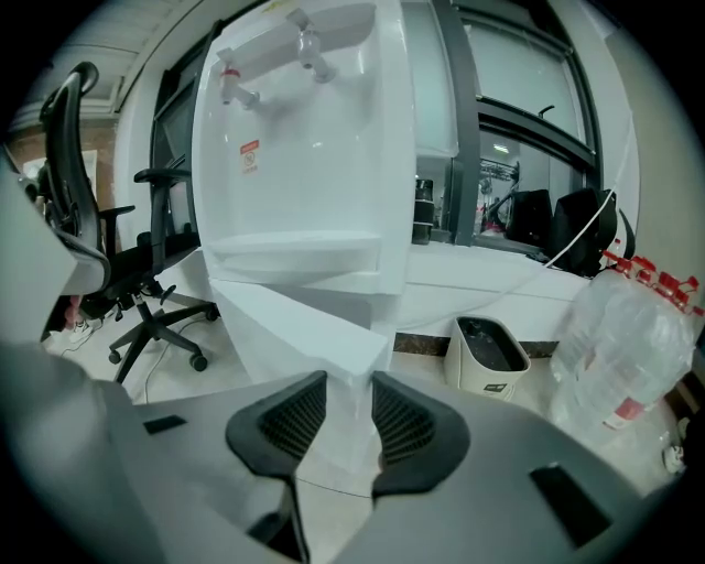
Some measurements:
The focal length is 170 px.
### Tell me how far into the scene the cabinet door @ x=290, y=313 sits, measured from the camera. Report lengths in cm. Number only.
13.8

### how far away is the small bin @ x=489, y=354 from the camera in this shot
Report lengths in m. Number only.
0.385

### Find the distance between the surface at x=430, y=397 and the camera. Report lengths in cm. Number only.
6.3

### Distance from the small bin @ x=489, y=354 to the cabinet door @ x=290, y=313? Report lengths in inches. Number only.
21.5

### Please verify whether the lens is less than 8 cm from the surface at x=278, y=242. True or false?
false

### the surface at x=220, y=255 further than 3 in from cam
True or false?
true

